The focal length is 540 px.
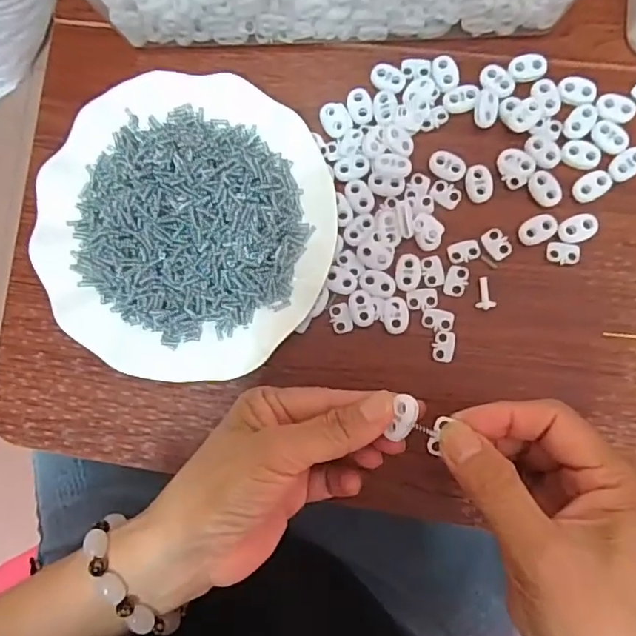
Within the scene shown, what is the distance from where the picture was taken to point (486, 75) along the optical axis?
347mm

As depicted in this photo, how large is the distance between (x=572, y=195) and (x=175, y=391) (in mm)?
274

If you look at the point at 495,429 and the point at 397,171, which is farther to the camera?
the point at 397,171

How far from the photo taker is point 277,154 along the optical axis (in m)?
0.337

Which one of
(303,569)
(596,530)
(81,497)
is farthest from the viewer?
(81,497)

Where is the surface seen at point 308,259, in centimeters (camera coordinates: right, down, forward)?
(-0.6, -3.5, 32.9)

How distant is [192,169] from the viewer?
0.326 metres

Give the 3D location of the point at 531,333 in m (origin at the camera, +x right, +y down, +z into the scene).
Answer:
(0.128, 0.010, 0.333)

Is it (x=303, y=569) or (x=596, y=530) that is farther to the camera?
(x=303, y=569)

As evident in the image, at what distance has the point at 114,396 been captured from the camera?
35.1 cm

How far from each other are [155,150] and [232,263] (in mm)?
85

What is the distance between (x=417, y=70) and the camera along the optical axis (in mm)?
353

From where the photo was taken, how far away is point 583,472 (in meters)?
0.233

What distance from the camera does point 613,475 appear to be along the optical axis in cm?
22.7

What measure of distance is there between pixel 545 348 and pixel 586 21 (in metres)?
0.203

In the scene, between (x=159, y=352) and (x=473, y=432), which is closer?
(x=473, y=432)

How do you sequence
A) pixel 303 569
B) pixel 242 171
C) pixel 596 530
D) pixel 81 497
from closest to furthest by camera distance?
pixel 596 530 → pixel 242 171 → pixel 303 569 → pixel 81 497

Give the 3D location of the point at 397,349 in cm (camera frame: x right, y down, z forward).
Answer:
(4.9, 2.0, 33.8)

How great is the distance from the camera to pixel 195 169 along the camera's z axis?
1.071 feet

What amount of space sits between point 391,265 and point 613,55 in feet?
0.608

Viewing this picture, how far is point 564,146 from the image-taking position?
0.341m

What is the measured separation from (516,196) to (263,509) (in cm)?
24.1

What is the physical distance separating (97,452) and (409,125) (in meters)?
0.288
